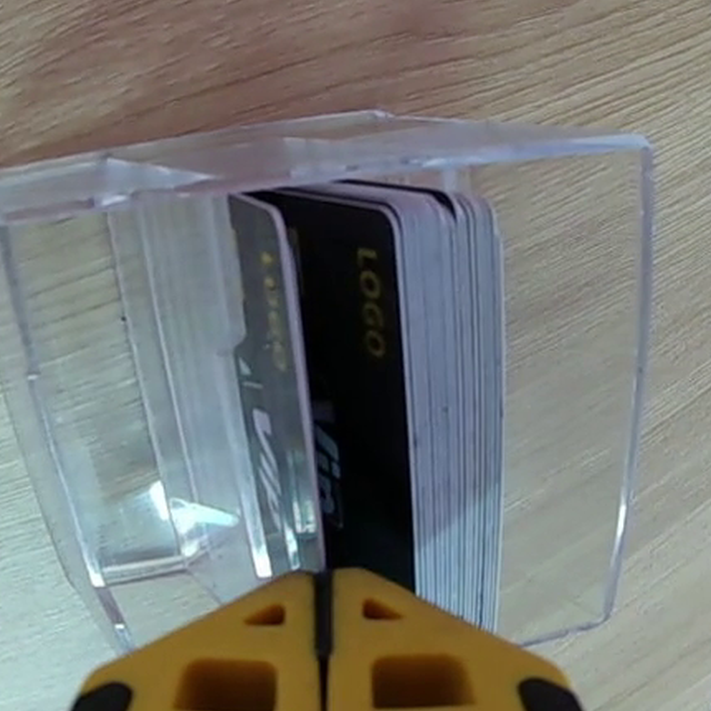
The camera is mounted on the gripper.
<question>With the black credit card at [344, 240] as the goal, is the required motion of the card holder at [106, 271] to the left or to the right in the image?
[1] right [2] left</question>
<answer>[1]</answer>
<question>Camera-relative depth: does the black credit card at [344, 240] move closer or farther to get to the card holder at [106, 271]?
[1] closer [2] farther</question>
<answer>[2]</answer>
